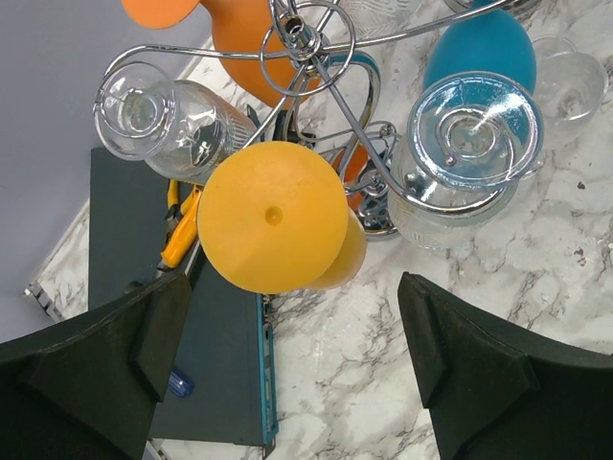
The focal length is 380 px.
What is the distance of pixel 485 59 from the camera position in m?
0.237

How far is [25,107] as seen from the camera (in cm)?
49.7

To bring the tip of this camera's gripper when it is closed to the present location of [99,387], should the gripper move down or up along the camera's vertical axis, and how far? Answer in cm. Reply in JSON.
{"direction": "down", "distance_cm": 1.8}

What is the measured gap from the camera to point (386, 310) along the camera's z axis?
1.610 feet

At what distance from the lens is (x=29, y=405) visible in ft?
0.221

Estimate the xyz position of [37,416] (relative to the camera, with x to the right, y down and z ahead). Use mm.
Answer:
(-51, 34, 69)

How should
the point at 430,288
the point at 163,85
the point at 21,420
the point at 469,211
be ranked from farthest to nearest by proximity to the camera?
the point at 163,85 → the point at 469,211 → the point at 430,288 → the point at 21,420

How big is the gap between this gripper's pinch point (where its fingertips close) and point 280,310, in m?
0.395

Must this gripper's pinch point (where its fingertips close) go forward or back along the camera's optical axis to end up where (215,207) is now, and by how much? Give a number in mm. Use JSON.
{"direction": "forward", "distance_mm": 40}

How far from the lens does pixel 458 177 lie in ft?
0.527

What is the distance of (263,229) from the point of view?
18.6cm

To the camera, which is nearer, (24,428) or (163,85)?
(24,428)

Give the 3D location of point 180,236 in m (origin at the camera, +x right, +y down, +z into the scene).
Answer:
(-0.179, 0.002, 0.518)

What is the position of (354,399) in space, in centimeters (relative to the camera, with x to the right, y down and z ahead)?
(5.9, 21.5, 48.9)

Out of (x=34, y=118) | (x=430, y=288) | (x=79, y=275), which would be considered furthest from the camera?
(x=79, y=275)

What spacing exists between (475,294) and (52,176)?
64.9 cm

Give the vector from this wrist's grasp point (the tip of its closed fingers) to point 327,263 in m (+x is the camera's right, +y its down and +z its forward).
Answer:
(0.015, -0.006, 0.028)

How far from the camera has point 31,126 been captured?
51.8 cm

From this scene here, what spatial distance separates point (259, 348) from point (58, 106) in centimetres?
44.3

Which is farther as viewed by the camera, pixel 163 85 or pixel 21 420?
pixel 163 85

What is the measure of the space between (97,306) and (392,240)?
449 mm

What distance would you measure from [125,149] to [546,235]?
45.7cm

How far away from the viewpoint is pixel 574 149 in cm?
44.9

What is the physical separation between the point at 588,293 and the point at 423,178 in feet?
1.262

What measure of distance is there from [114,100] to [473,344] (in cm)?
22.1

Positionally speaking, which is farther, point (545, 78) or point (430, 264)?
point (430, 264)

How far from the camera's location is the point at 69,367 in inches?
3.07
